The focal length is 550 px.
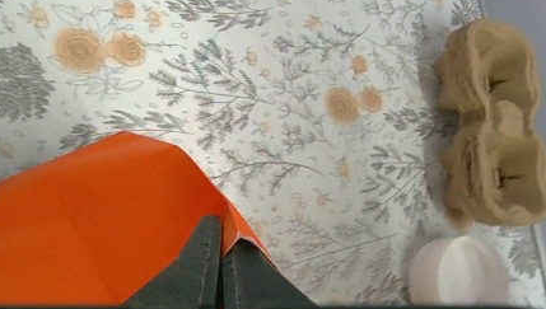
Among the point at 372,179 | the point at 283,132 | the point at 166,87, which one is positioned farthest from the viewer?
the point at 372,179

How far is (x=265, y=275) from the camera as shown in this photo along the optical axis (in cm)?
9.8

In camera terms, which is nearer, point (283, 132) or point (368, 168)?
point (283, 132)

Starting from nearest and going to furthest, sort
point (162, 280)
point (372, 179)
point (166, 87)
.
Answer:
1. point (162, 280)
2. point (166, 87)
3. point (372, 179)

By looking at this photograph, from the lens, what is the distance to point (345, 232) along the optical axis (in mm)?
533

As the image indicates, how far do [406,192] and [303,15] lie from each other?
0.695ft

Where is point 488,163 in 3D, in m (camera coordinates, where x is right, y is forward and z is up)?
(0.208, 0.547, -0.008)

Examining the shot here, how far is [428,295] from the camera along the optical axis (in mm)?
526

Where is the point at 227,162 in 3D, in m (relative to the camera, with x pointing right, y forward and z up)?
(-0.041, 0.486, -0.007)

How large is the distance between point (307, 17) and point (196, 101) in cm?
16.2

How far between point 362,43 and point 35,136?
351mm

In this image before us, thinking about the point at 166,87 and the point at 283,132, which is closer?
the point at 166,87

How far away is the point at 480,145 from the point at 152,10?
33.7 cm

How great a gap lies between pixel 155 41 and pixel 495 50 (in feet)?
1.22

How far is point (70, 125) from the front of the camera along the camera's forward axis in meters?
0.42

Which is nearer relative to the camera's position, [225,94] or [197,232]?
[197,232]

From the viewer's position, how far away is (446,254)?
53.2 centimetres

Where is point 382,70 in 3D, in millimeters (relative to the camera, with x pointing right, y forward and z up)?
(117, 602, 91)

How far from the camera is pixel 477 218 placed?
55.6 cm

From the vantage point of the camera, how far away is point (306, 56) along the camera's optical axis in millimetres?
555

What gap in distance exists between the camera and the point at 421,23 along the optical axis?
648 millimetres

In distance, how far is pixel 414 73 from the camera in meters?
0.62

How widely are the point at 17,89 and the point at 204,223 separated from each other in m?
0.34
